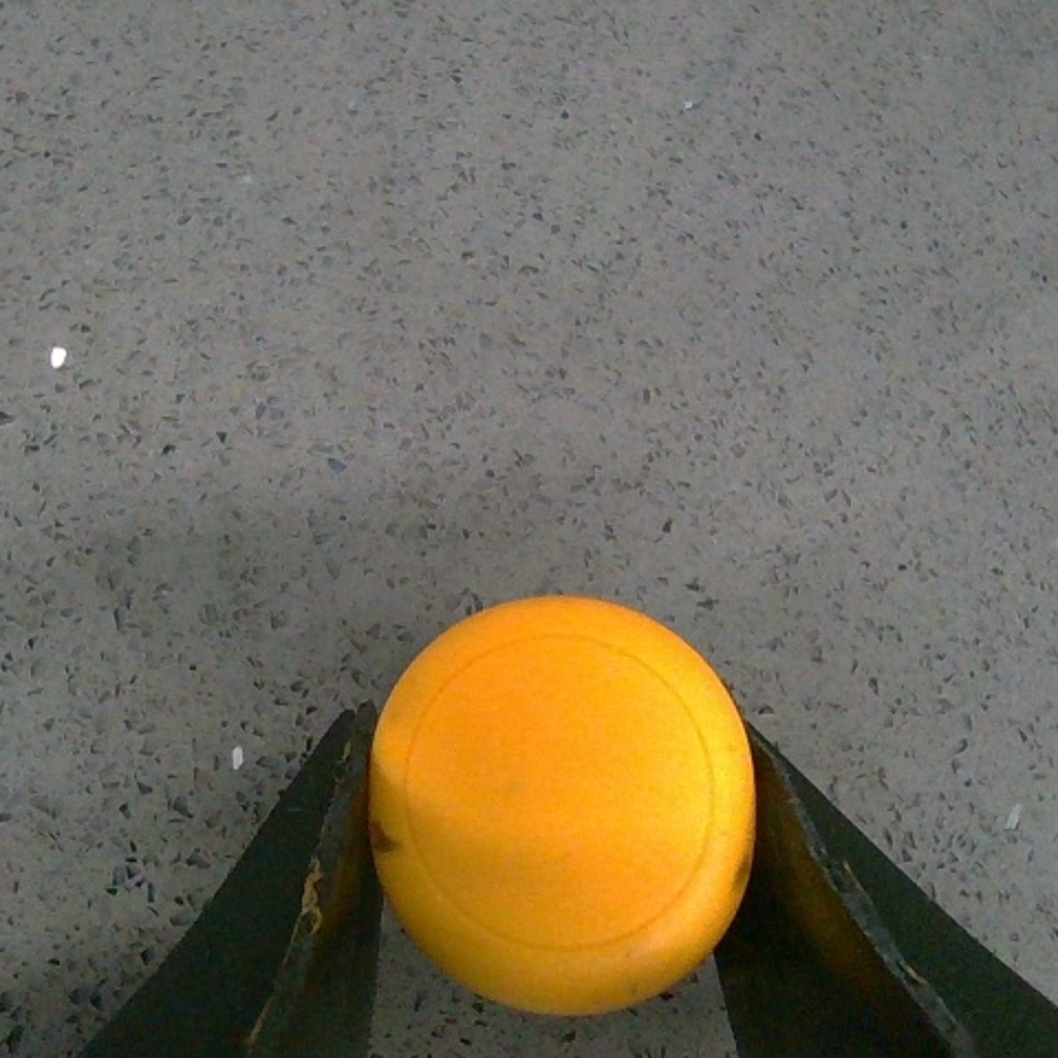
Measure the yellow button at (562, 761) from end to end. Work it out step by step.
Real size ≈ 3.8 cm
Edge pixels: (562, 598), (562, 1012)
Apparent size = 1012 − 598 = 414 px
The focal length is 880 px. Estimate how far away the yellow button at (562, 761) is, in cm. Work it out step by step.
Distance from the camera = focal length × real size / apparent size = 880 × 3.8 / 414 = 8.1 cm
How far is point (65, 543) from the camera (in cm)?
15.7
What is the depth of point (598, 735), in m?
0.082
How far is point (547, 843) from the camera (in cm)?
7.9
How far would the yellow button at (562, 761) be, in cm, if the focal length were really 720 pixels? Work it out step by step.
Distance from the camera = focal length × real size / apparent size = 720 × 3.8 / 414 = 6.6 cm
